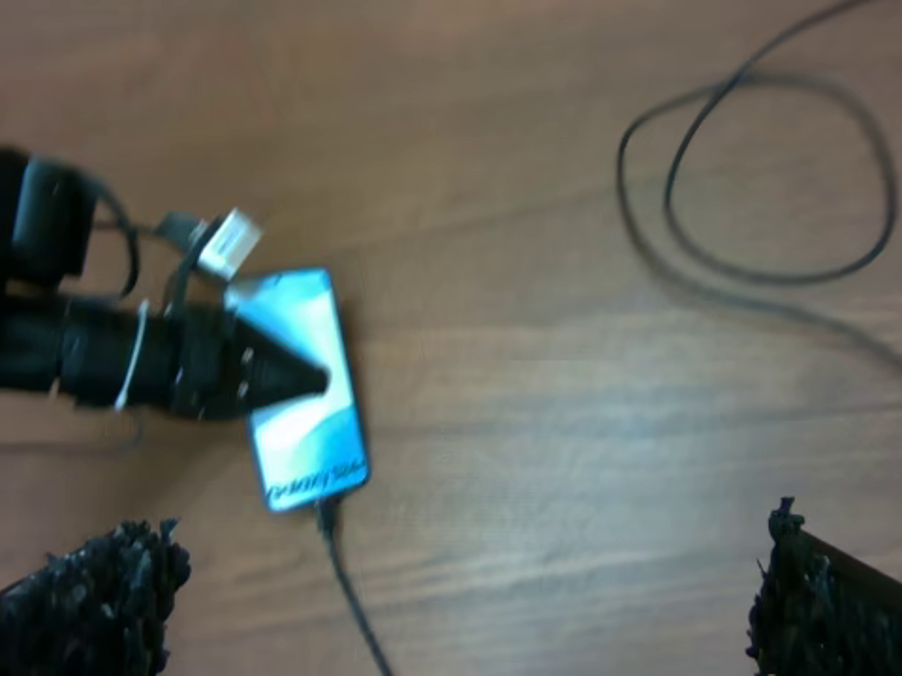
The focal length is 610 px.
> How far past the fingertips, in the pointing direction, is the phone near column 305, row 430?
10.7 inches
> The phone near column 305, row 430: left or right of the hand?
Left
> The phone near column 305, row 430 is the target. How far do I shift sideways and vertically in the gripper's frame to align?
4.5 inches to the left; 6.2 inches down
